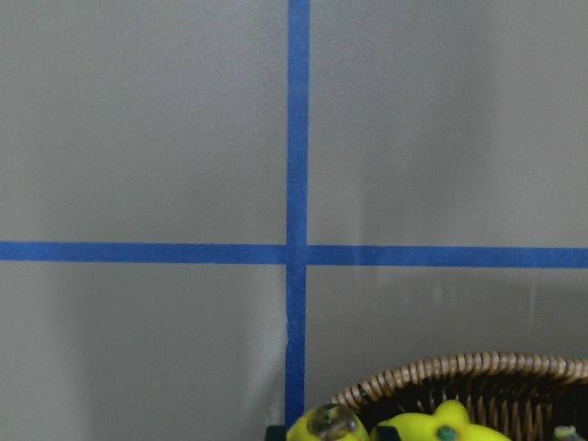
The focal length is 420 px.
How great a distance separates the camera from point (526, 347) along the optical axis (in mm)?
210

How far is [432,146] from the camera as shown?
202 millimetres

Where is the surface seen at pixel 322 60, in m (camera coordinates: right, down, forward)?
(0.013, -0.075, 0.199)

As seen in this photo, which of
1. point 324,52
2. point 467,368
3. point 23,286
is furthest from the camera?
point 23,286

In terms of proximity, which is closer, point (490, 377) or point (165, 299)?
point (490, 377)

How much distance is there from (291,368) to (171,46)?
6.68 inches

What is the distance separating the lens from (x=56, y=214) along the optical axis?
213mm

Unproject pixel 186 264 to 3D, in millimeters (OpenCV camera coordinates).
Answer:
(-54, 23, 214)

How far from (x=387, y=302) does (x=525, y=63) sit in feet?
0.426

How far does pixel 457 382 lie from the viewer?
0.611 ft

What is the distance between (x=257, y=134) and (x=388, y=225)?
0.253ft

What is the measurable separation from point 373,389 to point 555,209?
123mm

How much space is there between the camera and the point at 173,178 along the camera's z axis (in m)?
0.209

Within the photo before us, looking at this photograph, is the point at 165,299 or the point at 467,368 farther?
the point at 165,299

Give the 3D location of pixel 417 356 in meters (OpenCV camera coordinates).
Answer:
(0.062, 0.069, 0.213)

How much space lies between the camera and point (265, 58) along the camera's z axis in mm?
200

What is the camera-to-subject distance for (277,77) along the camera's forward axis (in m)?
0.201

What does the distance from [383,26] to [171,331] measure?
0.596ft

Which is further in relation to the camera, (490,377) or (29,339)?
(29,339)

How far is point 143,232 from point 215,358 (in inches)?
2.92

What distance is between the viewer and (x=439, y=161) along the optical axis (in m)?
0.202

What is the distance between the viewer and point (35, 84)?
20.6 cm

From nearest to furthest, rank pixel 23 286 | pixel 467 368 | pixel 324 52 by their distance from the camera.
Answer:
1. pixel 467 368
2. pixel 324 52
3. pixel 23 286
